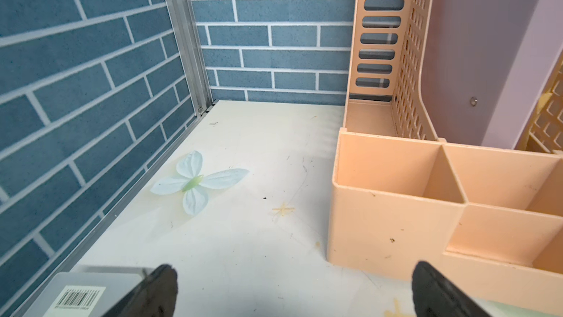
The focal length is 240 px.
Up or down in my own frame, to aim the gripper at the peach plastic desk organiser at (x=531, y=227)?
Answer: Down
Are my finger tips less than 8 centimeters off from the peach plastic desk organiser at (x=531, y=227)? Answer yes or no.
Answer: No
